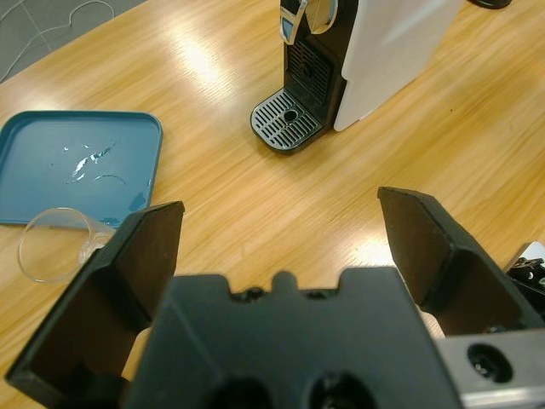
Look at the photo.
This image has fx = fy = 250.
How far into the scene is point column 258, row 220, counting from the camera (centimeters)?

Around 32.6 cm.

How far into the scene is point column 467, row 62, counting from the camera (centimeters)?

Around 40.3 cm.

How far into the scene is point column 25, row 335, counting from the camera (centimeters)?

Around 28.5 cm.

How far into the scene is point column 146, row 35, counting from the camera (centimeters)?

Around 41.5 cm.

